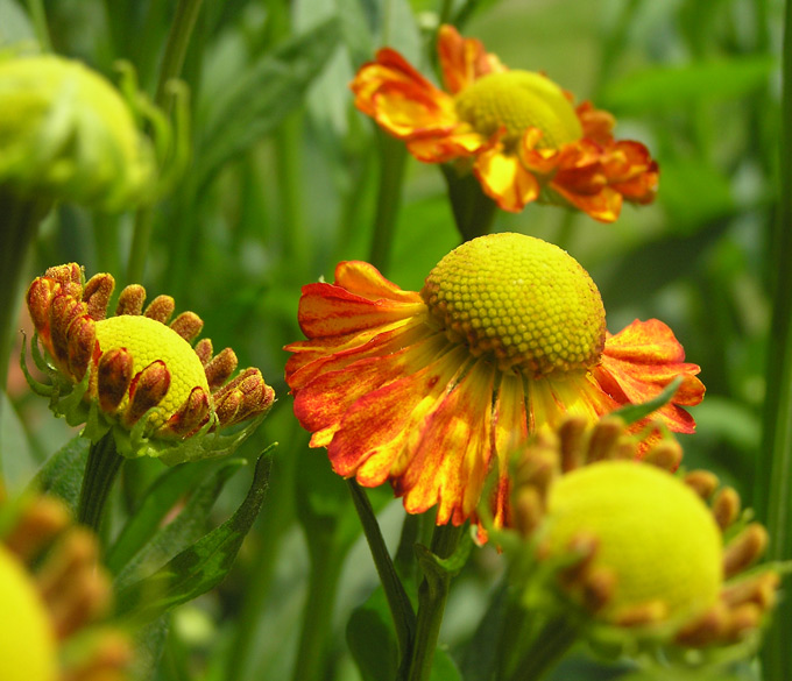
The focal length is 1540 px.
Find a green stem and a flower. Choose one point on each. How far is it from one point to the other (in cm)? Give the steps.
Green stem: at (384, 570), depth ≈ 15.4 cm
Flower: at (467, 369), depth ≈ 16.8 cm
Offset in the image plane ≈ 2.2 cm
Depth offset = 16.8 − 15.4 = 1.4 cm
Total distance = √(offset in the image plane² + depth offset²) = √(2.2² + 1.4²) = 2.6 cm
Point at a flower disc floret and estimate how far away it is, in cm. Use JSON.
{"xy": [520, 303], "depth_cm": 16.3}
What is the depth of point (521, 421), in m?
0.161
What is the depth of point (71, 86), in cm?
12.3
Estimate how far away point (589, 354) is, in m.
0.165
